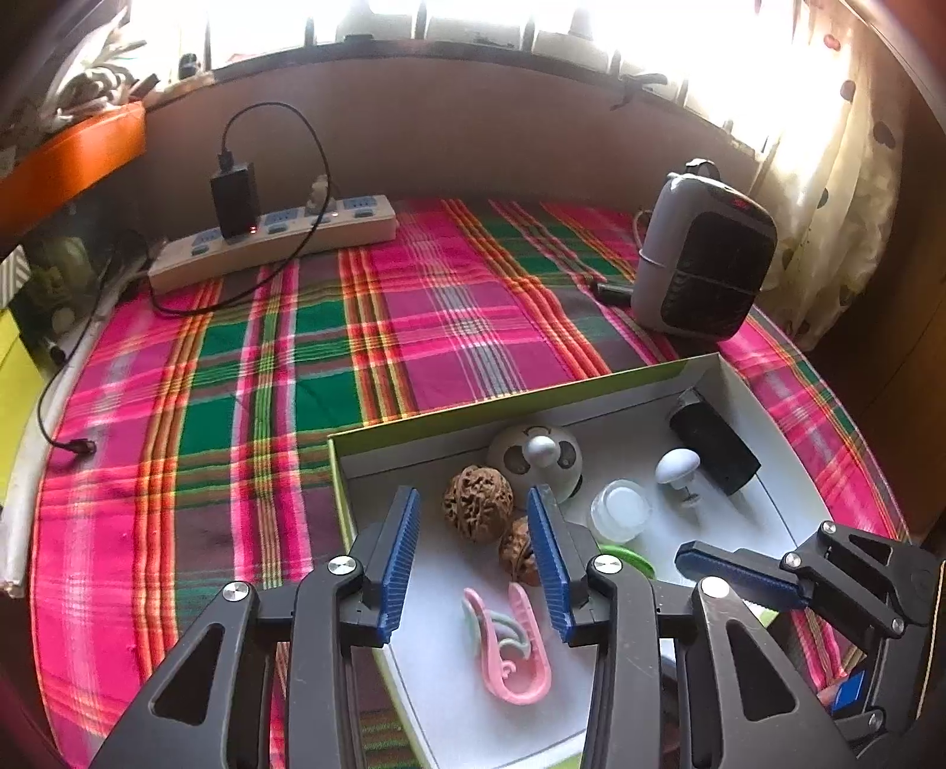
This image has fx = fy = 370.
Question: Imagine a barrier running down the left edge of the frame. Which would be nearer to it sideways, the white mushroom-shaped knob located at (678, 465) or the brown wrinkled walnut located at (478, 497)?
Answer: the brown wrinkled walnut

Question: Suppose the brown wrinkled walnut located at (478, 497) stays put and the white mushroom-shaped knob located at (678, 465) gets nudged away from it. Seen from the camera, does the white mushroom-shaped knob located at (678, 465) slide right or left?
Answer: right

